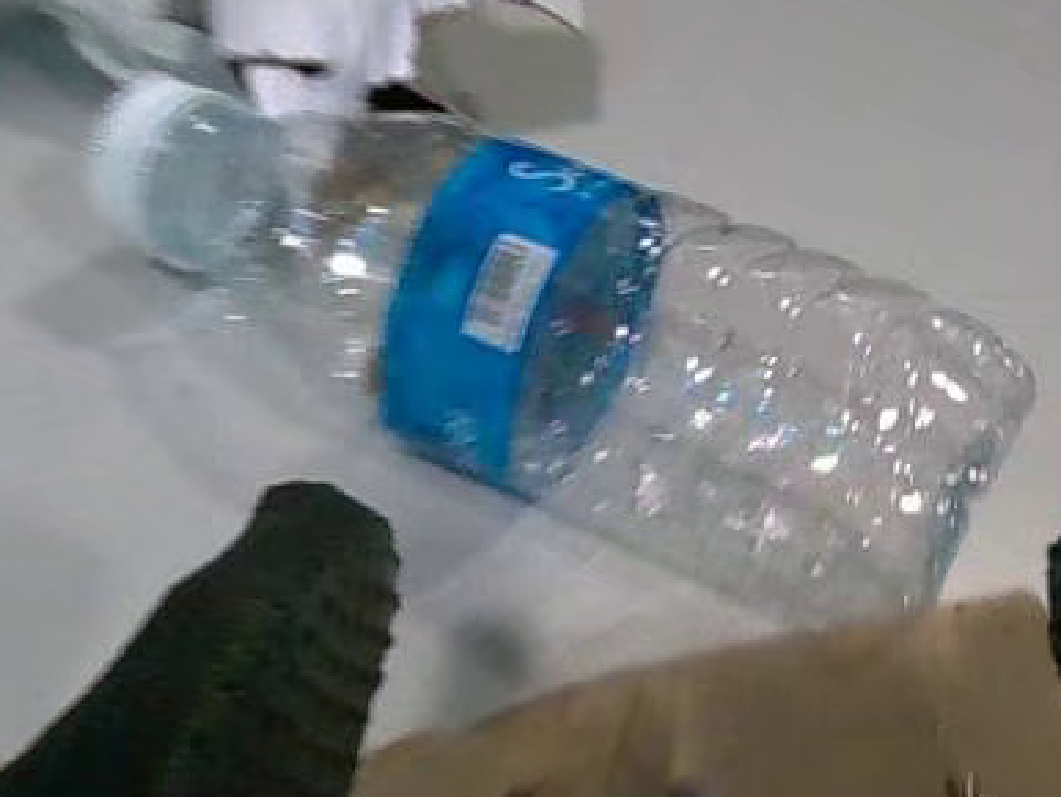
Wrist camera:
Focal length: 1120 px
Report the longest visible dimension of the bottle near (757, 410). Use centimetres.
15.2
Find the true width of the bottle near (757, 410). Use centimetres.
4.9
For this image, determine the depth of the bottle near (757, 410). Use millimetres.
164
